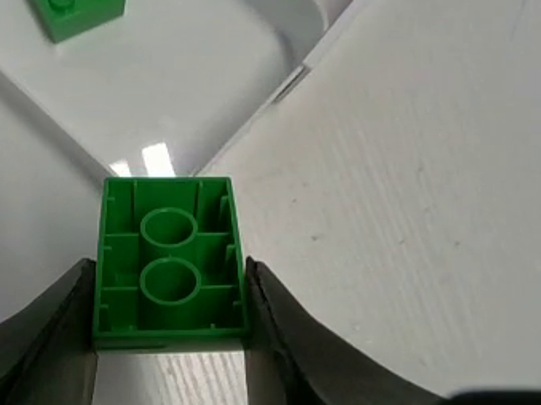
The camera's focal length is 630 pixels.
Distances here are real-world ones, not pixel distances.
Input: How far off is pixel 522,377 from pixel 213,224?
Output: Roughly 19.4cm in a straight line.
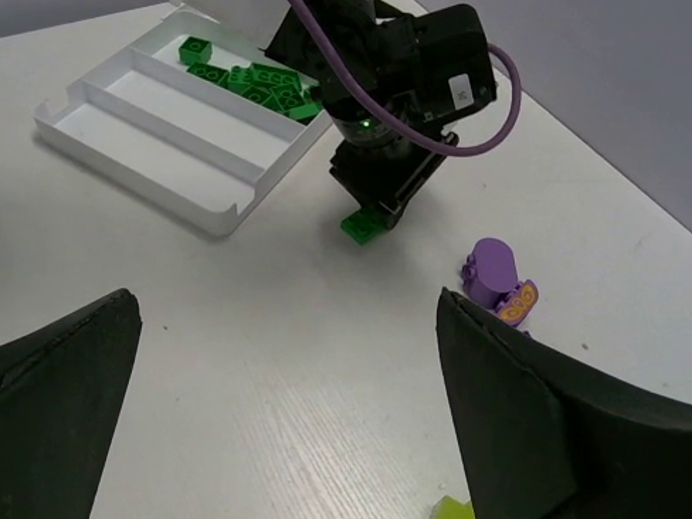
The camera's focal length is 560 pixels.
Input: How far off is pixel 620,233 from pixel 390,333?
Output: Roughly 29.6cm in a straight line.
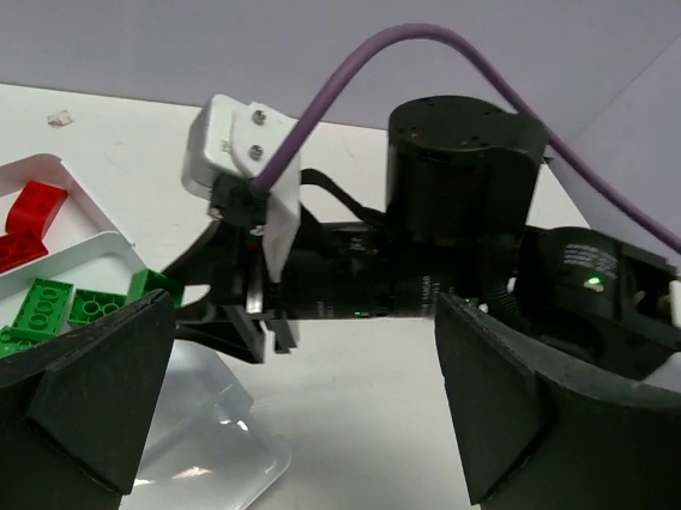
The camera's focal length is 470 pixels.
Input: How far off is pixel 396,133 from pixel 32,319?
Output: Roughly 33.1cm in a straight line.
